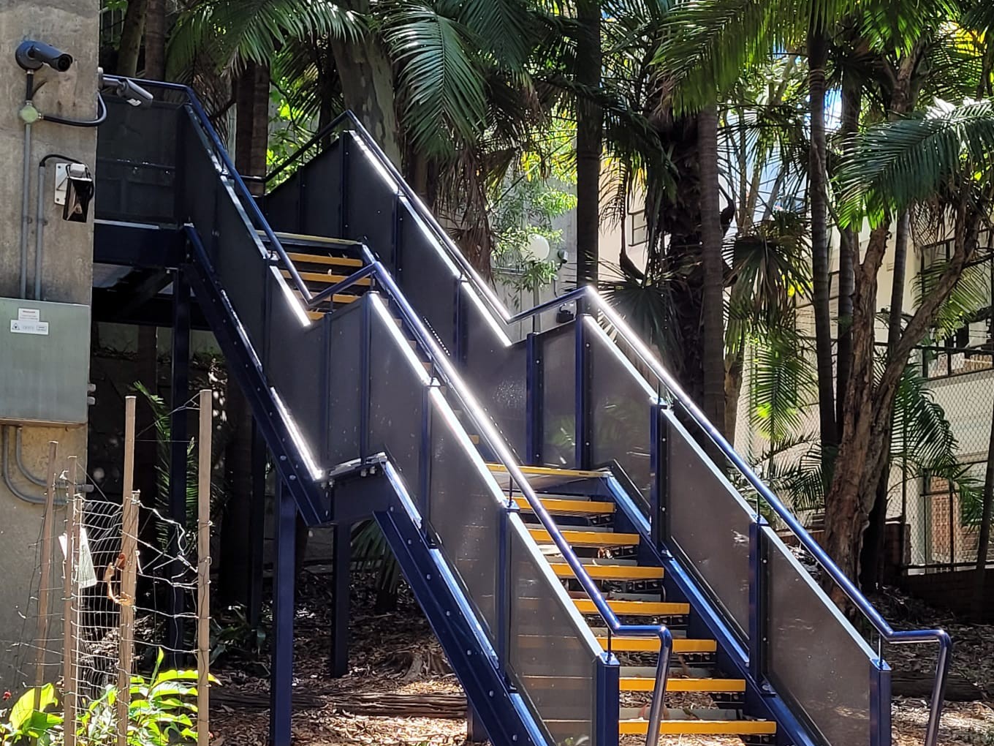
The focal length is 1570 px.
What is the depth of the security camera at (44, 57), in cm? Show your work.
Edge pixels: (15, 49), (70, 68)
Physical size ≈ 35.4 cm
Size in pixels = √((70 − 15)² + (68 − 49)²) = 58 px
Depth = focal length × physical size ÷ size in pixels = 1570 × 35.4 ÷ 58 = 958.2 cm
